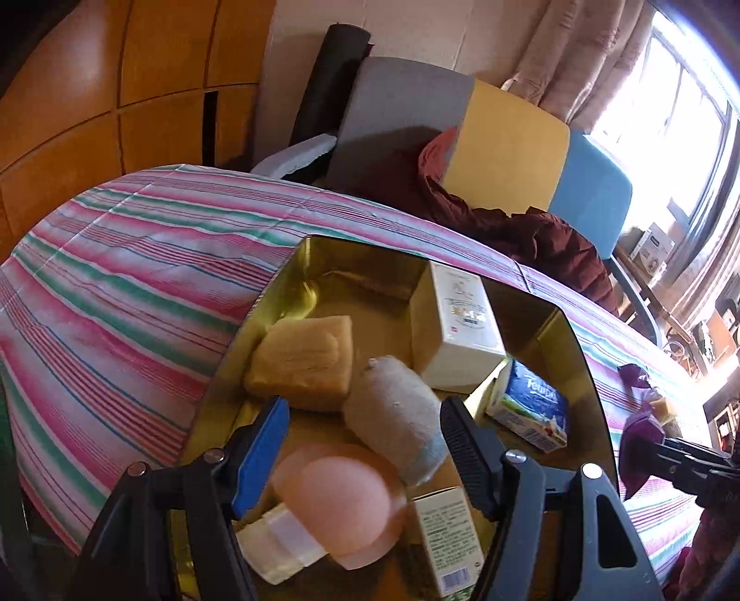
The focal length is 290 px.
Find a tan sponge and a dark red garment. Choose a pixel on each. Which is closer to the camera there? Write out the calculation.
Tan sponge: at (301, 362), depth ≈ 17.1 cm
Dark red garment: at (404, 182), depth ≈ 64.0 cm
Compare the depths: 17.1 < 64.0
Answer: tan sponge
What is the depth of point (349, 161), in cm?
83.7
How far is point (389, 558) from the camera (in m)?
0.12
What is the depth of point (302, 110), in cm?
80.9
